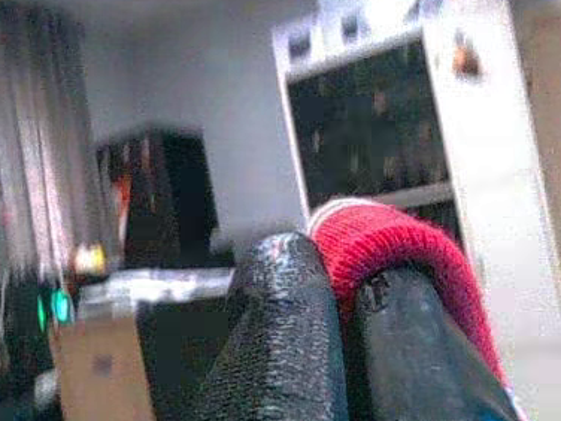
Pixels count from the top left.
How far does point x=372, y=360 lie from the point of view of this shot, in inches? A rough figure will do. 3 inches
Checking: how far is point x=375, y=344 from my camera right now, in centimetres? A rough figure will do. 7 centimetres
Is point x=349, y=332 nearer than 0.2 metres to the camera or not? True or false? true
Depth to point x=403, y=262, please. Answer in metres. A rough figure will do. 0.08 metres
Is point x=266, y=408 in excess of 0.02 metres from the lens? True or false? true
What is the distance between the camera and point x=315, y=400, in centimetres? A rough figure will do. 6 centimetres
